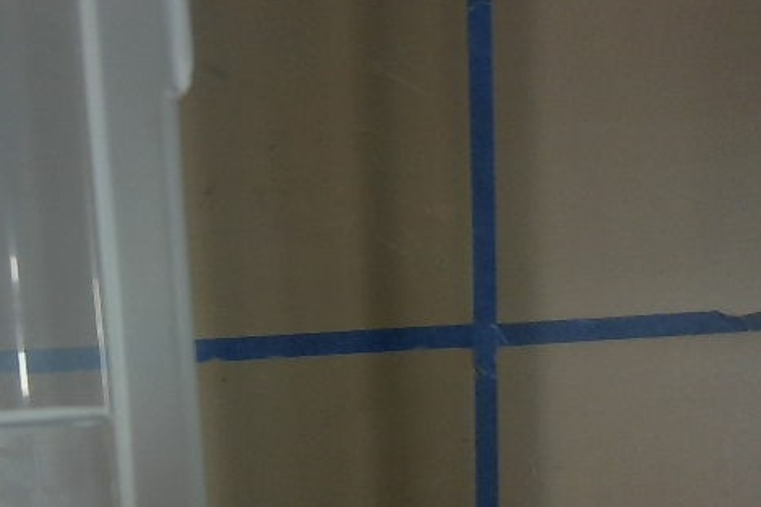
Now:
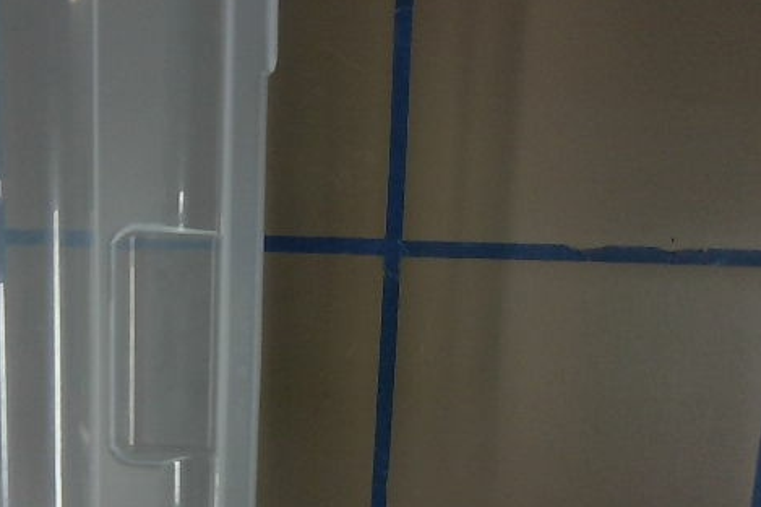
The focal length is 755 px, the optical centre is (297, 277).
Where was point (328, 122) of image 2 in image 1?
[384, 169]
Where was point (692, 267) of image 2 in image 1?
out of view
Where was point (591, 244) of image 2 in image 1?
[754, 308]
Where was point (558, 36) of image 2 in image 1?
[692, 28]
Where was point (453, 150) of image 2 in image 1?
[559, 194]
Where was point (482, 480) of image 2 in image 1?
out of view
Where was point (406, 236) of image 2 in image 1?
[501, 317]
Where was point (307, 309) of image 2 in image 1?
[371, 430]
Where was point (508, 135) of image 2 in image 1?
[633, 168]
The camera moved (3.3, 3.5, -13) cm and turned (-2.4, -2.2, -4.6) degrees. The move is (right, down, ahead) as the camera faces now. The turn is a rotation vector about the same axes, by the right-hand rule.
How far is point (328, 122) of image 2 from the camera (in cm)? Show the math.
Same point in image 1: (384, 169)
Lens distortion: small
Without the rotation = (384, 169) rotated by (2.4, 2.2, 4.6) degrees = (424, 144)
Parallax in x = 424 - 328 = 96 px
Pixels from centre = 424 - 297 = 127 px
Depth = (focal length * move right - pixels from centre * move ahead) / parallax = (755 * 3.3 - 127 * (-13)) / 96 = (2491.5 - (-1651)) / 96 = 4142.5 / 96 = 43.2 cm
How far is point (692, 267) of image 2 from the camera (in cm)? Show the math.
Same point in image 1: out of view, so can't triangulate
Estimated depth: about 44.6 cm
